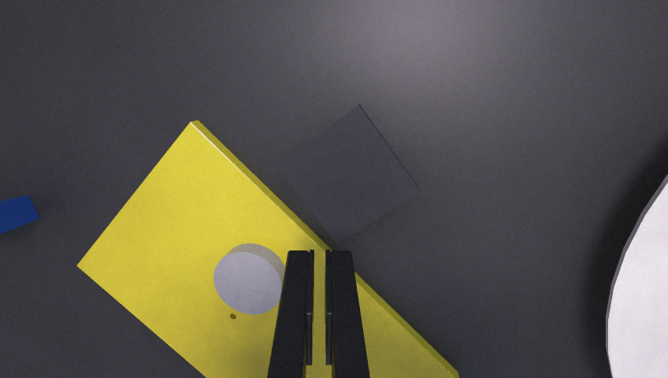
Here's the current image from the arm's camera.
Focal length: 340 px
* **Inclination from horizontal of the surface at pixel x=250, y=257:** 1°
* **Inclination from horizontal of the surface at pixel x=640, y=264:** 24°
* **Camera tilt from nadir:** 19°
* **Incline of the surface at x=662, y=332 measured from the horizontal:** 2°
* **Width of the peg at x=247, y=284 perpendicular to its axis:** 4.0 centimetres
